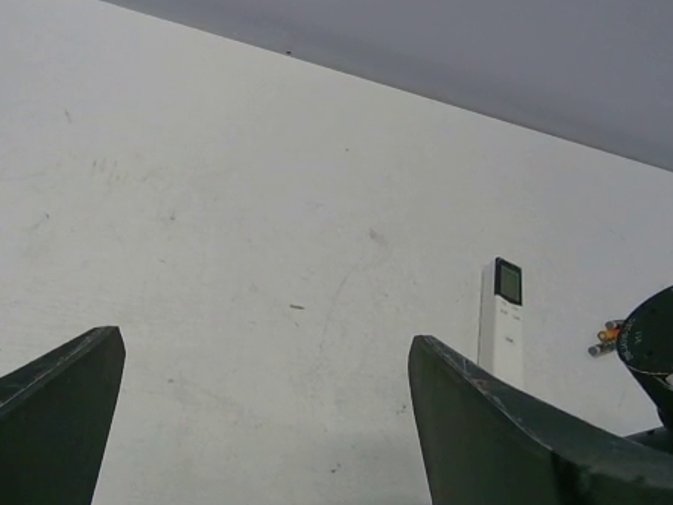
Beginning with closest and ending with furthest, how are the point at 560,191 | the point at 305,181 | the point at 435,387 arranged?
1. the point at 435,387
2. the point at 305,181
3. the point at 560,191

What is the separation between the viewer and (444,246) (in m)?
0.599

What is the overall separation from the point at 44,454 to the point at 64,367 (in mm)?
17

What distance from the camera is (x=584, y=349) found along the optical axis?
59.1cm

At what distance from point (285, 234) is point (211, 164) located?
3.69 inches

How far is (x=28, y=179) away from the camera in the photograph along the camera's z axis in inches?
17.18

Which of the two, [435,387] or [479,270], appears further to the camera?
[479,270]

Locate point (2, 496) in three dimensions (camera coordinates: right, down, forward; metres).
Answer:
(-0.050, 0.037, 0.083)

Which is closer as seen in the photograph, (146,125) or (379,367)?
(379,367)

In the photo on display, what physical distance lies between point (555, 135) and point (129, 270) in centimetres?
67.7

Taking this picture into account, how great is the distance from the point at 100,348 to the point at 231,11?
629 millimetres

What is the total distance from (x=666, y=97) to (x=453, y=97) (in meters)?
0.298

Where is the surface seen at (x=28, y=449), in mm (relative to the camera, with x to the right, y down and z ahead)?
(-51, 32, 92)

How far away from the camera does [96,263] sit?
0.418 meters

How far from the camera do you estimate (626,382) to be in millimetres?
588

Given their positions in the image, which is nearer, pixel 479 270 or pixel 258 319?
pixel 258 319

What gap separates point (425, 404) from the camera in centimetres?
13.3

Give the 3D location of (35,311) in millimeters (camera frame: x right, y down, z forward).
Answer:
(-199, 39, 376)

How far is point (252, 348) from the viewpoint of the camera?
43.2cm

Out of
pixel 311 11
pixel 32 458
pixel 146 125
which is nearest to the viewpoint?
pixel 32 458

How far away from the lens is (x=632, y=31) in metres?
0.768

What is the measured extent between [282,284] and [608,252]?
1.408 feet

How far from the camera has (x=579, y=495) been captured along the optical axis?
0.064m
